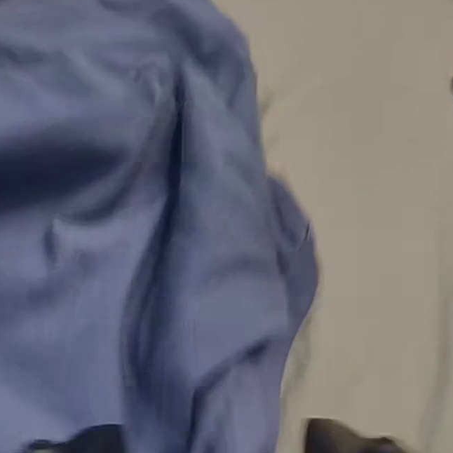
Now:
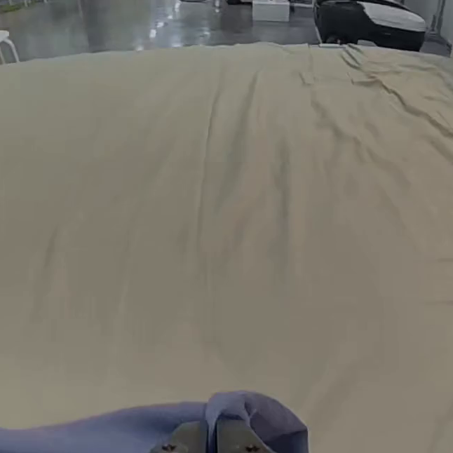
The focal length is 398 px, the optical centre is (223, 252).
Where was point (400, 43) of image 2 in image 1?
out of view
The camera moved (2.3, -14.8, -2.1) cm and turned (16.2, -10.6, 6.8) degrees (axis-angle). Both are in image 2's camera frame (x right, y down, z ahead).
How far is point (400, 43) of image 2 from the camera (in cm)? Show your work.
In image 1: out of view, so can't triangulate
Estimated depth ~ 206.3 cm
